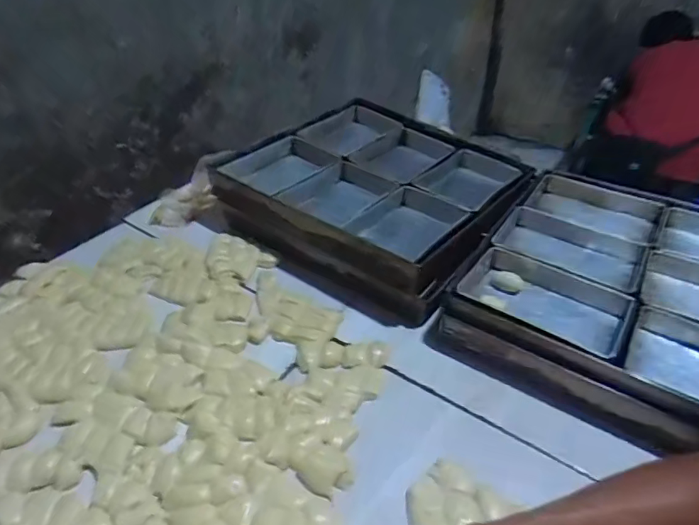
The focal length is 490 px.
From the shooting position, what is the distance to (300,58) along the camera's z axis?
2.274 meters

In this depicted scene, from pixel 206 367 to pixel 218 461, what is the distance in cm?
14.9

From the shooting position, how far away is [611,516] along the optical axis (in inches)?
14.39

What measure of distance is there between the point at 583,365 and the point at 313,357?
1.167ft

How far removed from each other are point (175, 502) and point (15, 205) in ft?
3.010

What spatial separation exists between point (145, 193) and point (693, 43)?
2074mm

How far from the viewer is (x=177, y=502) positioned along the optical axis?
542mm

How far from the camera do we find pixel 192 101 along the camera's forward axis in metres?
1.495

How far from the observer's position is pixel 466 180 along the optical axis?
1053mm

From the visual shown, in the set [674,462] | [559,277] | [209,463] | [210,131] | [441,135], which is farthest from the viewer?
[210,131]

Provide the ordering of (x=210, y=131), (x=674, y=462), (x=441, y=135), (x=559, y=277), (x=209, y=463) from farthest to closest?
(x=210, y=131) → (x=441, y=135) → (x=559, y=277) → (x=209, y=463) → (x=674, y=462)

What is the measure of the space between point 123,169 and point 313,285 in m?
0.831

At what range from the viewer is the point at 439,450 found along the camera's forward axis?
2.011 ft

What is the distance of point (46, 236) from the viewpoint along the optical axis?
47.69 inches

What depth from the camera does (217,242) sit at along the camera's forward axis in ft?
2.867

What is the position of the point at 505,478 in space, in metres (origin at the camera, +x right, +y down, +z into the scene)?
(0.184, 0.255, 0.582)

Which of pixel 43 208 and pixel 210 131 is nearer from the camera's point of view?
pixel 43 208

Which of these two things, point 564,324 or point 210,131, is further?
point 210,131

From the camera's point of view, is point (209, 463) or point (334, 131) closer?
point (209, 463)

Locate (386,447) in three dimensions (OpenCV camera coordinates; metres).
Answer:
(0.047, 0.230, 0.612)

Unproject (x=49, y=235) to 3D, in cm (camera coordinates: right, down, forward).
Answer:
(-74.1, -6.8, 121.5)

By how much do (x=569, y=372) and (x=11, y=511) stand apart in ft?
2.178

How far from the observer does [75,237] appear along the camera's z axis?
1.263m
